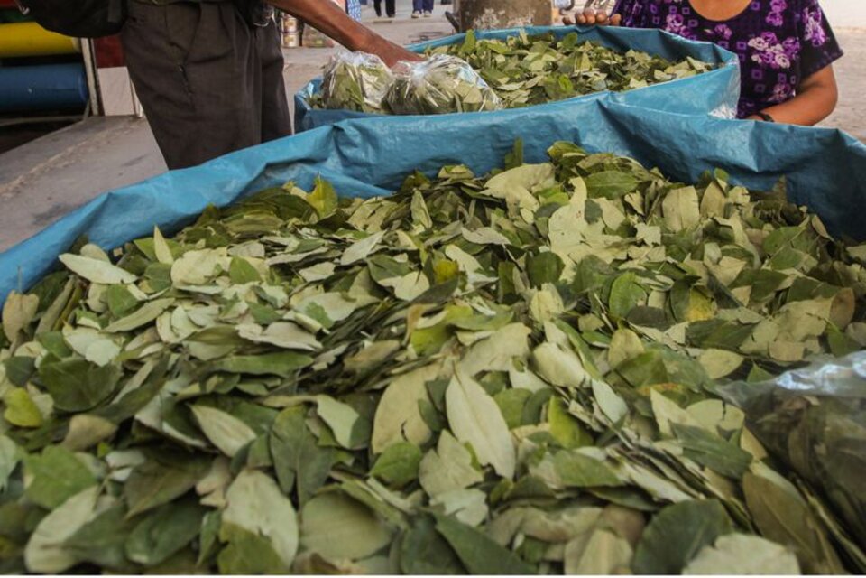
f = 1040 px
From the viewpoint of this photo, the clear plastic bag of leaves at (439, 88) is 83 in away.
